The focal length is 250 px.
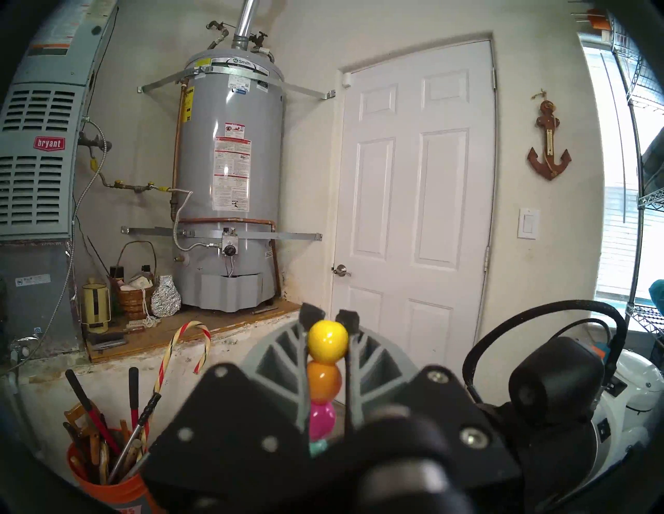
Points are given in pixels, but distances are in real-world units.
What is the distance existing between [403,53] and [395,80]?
0.15 meters

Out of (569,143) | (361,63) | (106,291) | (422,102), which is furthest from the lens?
(361,63)

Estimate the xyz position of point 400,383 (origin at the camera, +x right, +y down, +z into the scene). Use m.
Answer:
(0.021, 0.039, 0.074)

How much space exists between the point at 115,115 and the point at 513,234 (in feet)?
6.99

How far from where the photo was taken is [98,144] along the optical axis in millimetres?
742

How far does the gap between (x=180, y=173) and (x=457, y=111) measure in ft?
4.57

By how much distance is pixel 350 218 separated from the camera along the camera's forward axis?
1.42 metres

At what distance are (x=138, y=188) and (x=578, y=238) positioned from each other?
81.49 inches

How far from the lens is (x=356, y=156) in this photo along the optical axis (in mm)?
1380

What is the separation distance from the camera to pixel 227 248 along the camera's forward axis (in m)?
1.22

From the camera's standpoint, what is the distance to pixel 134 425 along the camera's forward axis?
0.67 meters

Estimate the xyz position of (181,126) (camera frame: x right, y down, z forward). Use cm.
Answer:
(-79.7, -69.6, 123.9)

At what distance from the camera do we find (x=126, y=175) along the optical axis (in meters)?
1.33

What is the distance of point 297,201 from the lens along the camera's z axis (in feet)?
5.27

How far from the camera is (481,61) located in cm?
93.7

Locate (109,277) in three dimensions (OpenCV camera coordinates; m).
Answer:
(-1.098, 0.106, 1.105)

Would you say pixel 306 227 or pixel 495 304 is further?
pixel 306 227

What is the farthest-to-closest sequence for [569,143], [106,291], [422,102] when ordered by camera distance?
[422,102] > [106,291] > [569,143]

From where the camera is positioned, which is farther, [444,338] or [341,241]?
[341,241]

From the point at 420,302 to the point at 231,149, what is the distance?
123.0cm

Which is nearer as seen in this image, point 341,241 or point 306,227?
point 341,241

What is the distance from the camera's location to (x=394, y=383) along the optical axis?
75mm

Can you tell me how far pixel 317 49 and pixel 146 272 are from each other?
170.8cm
